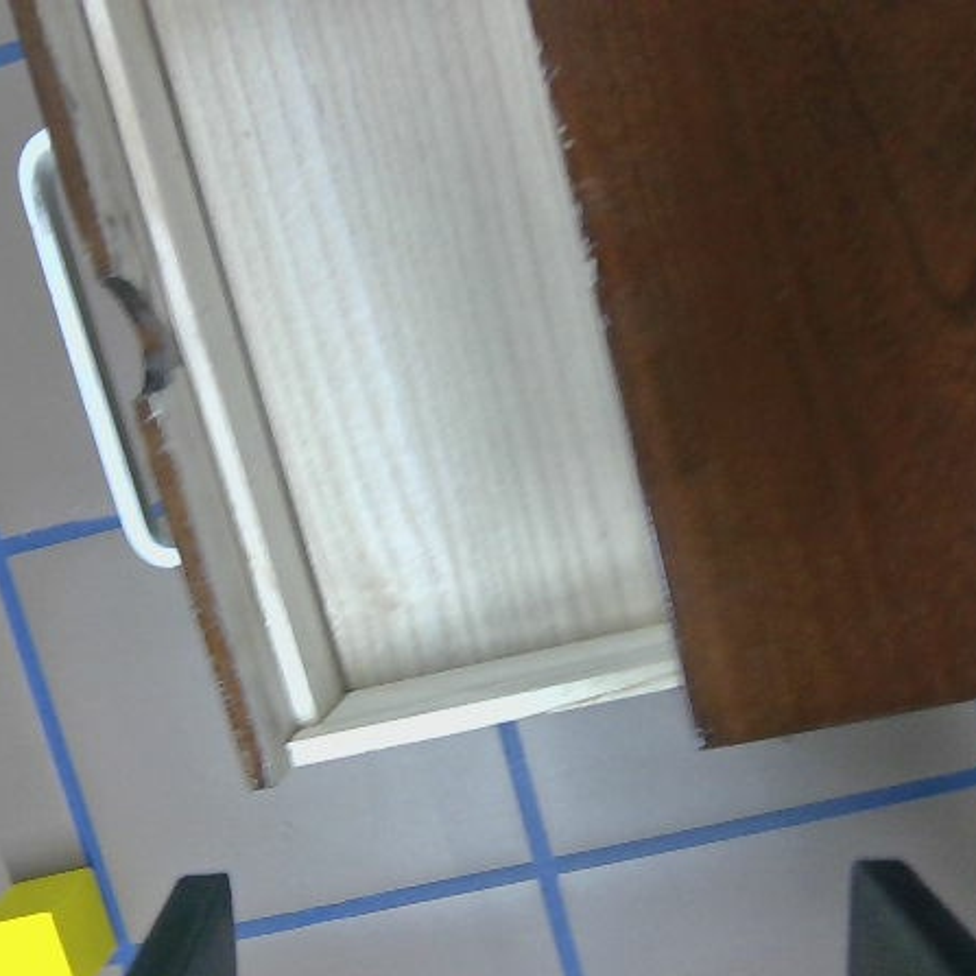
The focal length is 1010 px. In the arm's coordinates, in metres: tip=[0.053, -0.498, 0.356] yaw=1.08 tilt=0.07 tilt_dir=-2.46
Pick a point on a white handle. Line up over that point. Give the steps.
White handle: pixel (123, 496)
Where the gripper would land: (534, 620)
Gap right in the picture ≈ -0.154 m
Gap up in the picture ≈ 0.054 m
Picture right, in the arm's axes = (cos(yaw), sin(yaw)) = (cos(1.08), sin(1.08)) = (0.471, 0.882)
Picture up, in the arm's axes = (-sin(yaw), cos(yaw)) = (-0.882, 0.471)
Move = gap right × picture right + gap up × picture up = -0.154 × (0.471, 0.882) + 0.054 × (-0.882, 0.471) = (-0.120, -0.110) m
Goal = tip + move = (0.053, -0.498) + (-0.120, -0.110) = (-0.067, -0.608) m
Length of the move = √((-0.120)² + (-0.110)²) = 0.163 m
Already lined up (within 0.02 m)? 0.163 ≥ 0.02, so no
